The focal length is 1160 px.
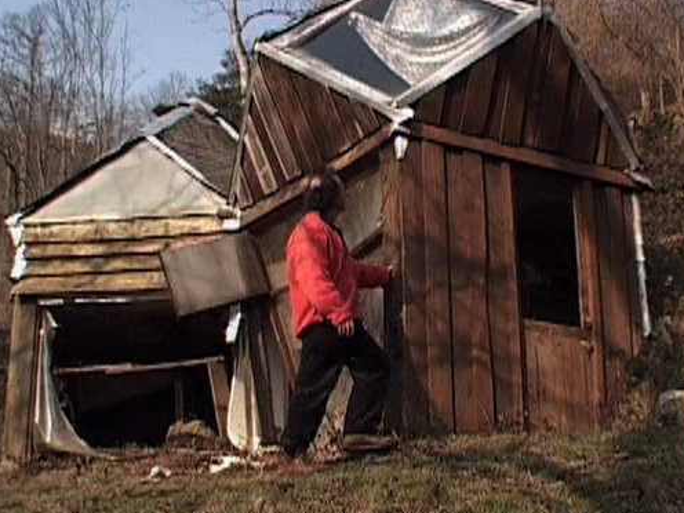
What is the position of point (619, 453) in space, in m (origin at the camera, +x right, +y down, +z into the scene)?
(2.04, 1.44, 8.44)

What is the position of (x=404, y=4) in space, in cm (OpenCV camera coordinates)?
(61, -244, 1136)

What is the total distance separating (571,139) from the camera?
11.2m

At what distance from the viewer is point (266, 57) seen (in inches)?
470

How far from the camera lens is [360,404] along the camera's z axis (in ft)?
28.9

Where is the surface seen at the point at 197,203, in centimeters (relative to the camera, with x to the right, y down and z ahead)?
(-167, -61, 1362)

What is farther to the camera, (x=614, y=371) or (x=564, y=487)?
(x=614, y=371)

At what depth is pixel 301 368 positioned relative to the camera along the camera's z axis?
8713 mm

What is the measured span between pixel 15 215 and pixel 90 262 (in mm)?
1129

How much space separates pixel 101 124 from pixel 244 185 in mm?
20905

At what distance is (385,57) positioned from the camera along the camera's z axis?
10.8m

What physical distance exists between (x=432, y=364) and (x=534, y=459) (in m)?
1.58

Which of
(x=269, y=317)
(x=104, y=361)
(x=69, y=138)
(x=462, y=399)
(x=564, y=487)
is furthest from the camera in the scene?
(x=69, y=138)

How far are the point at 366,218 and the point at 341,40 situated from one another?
6.26 feet

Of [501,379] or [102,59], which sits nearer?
[501,379]

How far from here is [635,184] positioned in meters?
11.6

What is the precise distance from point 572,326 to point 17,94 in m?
24.2

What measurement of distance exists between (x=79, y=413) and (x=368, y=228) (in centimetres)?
629

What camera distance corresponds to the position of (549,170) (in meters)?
11.0

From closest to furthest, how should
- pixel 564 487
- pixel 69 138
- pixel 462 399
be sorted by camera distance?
1. pixel 564 487
2. pixel 462 399
3. pixel 69 138

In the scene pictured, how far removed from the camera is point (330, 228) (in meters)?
8.85

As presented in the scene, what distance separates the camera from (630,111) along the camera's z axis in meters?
22.0

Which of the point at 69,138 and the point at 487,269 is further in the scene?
the point at 69,138
